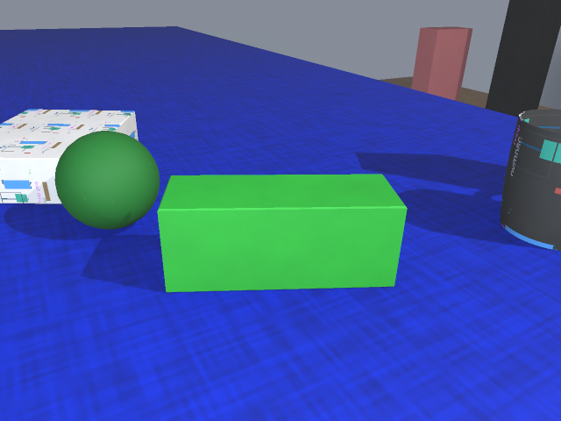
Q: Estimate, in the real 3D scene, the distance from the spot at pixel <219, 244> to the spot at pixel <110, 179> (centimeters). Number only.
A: 8.9
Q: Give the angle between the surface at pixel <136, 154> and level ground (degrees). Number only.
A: 49
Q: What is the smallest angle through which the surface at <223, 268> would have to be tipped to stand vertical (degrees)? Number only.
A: 0
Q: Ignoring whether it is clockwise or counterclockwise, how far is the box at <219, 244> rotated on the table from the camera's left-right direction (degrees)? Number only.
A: 4
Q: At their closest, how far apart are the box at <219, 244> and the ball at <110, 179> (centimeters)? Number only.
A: 2.7
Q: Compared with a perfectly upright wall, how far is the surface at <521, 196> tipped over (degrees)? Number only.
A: 5
